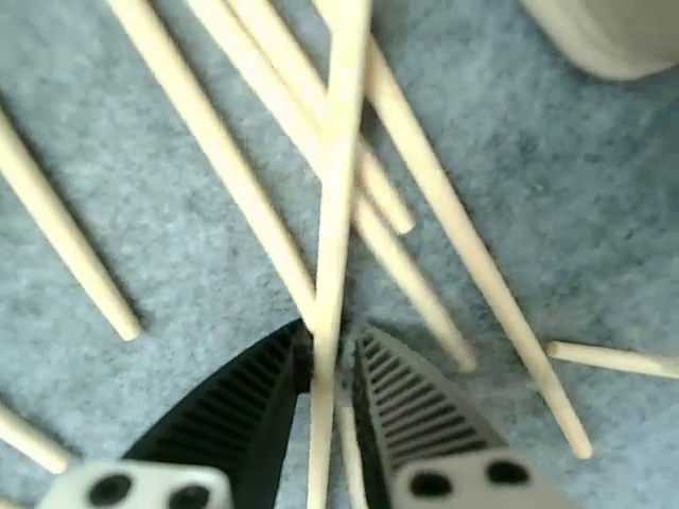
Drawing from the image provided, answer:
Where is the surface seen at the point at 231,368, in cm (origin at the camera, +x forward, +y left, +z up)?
(10.4, 2.3, -2.5)

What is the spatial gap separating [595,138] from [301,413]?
0.110 m

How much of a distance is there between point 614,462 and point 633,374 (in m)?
0.042

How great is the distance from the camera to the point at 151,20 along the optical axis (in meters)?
0.092

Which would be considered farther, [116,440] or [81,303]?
[116,440]

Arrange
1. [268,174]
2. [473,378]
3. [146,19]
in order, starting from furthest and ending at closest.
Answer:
[473,378] > [268,174] > [146,19]

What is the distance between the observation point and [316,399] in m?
0.130

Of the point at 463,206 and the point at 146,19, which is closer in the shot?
the point at 146,19

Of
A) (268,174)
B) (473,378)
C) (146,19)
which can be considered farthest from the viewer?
(473,378)

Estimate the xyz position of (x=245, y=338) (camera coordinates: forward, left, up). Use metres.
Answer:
(0.135, 0.026, -0.024)

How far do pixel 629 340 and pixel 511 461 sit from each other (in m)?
0.086

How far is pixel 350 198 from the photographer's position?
0.110 m

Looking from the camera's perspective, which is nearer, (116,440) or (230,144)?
(230,144)

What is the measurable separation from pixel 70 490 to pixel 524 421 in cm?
12.9

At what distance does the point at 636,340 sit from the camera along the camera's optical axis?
5.48 inches

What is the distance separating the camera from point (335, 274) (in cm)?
11.5

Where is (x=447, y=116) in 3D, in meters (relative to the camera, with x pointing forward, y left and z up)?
(0.106, -0.024, 0.030)

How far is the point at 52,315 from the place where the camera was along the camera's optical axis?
126mm

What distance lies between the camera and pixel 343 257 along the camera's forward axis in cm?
11.4

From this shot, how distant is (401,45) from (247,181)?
44 millimetres

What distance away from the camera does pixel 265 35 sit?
0.095m

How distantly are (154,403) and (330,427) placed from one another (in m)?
0.054

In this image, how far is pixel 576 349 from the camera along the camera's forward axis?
0.132 meters
